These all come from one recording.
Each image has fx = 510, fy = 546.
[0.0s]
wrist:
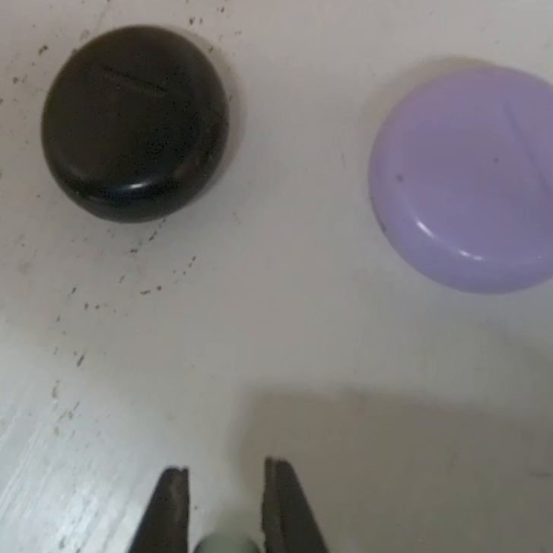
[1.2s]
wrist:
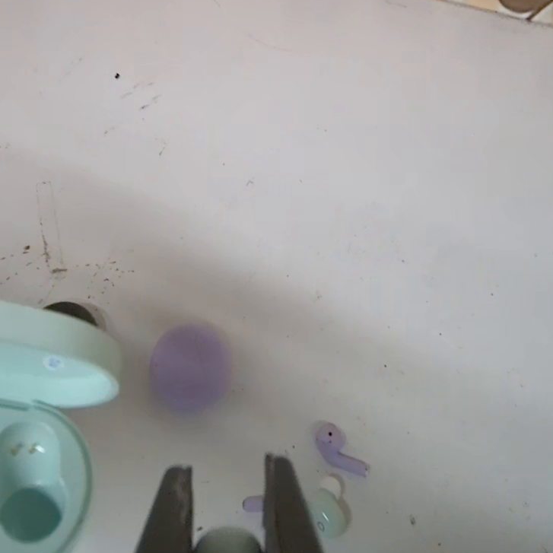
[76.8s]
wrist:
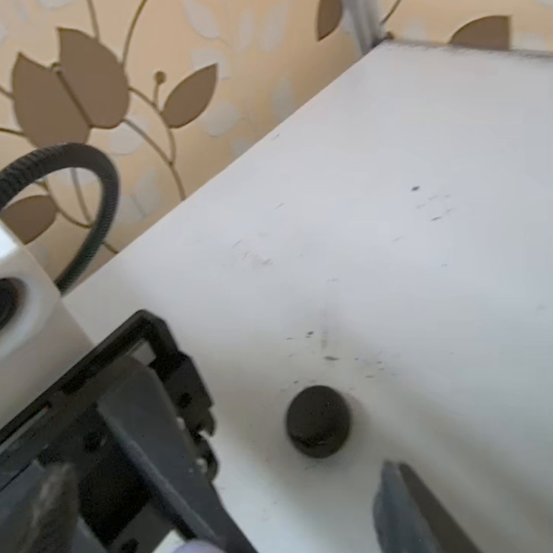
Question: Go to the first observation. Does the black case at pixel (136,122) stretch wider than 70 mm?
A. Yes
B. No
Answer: B

